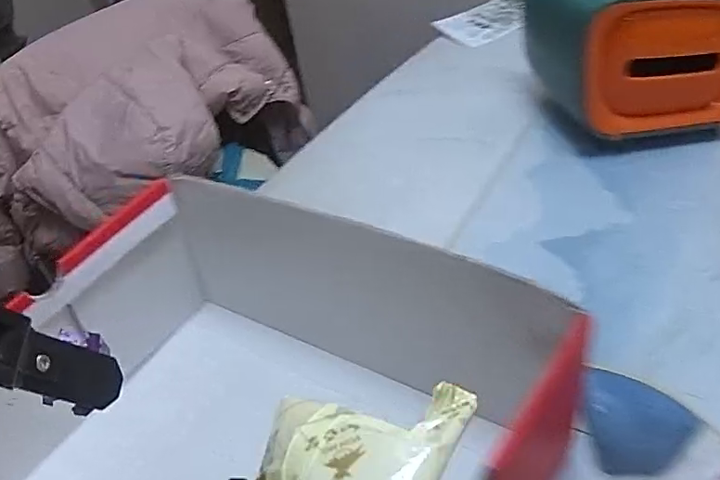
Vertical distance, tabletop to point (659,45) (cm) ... 10
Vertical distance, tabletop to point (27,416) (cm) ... 4
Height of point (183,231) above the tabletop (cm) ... 7
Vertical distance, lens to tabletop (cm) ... 32
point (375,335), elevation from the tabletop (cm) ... 3
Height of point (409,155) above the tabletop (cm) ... 0
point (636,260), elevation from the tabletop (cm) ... 0
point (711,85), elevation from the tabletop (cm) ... 6
